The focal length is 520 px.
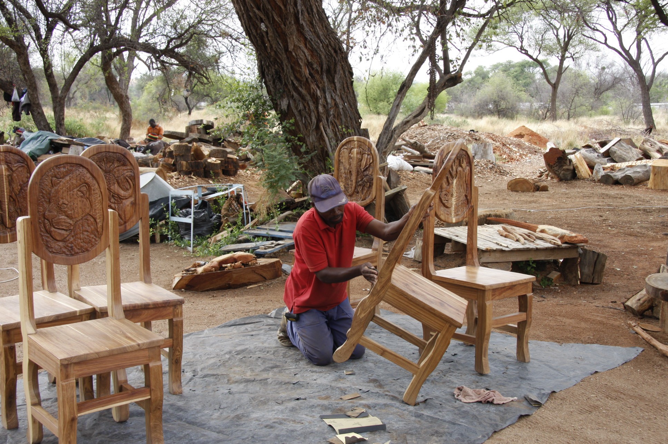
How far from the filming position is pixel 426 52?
847 cm

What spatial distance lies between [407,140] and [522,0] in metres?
7.87

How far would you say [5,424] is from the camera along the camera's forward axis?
260 centimetres

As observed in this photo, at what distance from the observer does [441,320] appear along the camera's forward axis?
2.78 metres

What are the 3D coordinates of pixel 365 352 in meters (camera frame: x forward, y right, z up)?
(3.66, 0.22, -0.92)

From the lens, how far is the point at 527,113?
33.1 m

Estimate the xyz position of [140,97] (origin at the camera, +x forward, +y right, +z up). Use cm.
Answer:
(4612, -1712, 1109)

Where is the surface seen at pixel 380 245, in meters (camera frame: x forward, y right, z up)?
(4.24, 0.38, -0.20)

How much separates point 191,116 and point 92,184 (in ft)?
99.8

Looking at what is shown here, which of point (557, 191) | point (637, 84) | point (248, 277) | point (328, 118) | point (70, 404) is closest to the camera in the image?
point (70, 404)

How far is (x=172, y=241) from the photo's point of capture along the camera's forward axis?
26.4ft

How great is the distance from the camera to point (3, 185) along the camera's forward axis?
9.75 ft

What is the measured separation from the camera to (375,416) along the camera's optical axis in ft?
8.90

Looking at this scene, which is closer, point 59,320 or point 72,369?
point 72,369

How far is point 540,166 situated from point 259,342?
598 inches

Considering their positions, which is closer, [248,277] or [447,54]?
[248,277]

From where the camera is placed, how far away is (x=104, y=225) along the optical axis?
2.58 m

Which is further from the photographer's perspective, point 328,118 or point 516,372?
point 328,118

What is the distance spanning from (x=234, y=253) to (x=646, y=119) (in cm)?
2026

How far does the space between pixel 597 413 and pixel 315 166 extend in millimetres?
5574

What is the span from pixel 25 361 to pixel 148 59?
16171mm

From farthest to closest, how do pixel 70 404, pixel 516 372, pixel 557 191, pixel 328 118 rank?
pixel 557 191 → pixel 328 118 → pixel 516 372 → pixel 70 404

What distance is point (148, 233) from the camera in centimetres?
330
